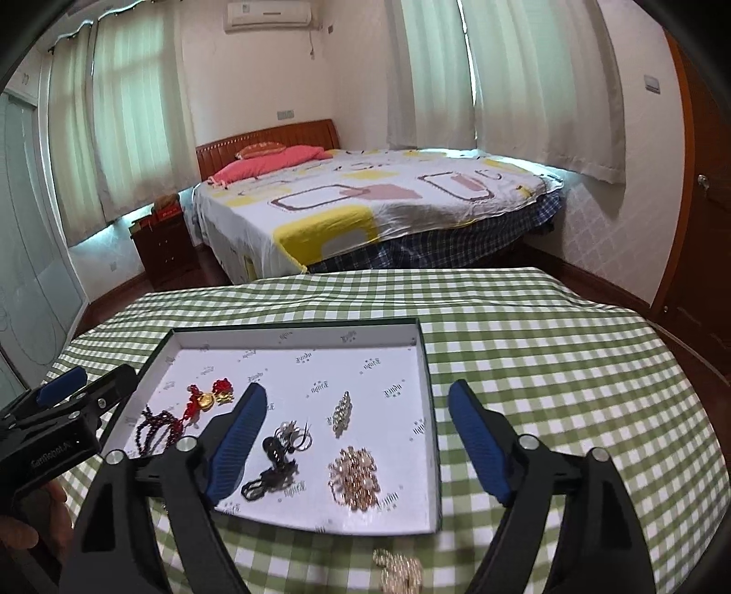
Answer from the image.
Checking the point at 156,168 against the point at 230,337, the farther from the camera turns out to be the point at 156,168.
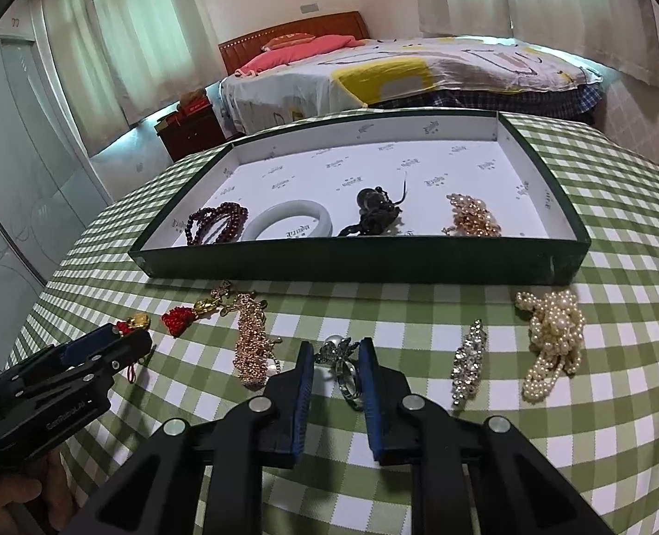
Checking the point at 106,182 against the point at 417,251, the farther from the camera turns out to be the point at 106,182.
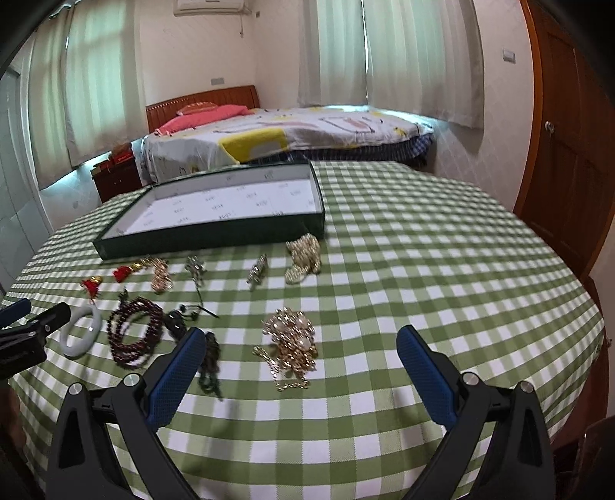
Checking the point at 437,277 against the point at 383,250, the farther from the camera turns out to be the point at 383,250.
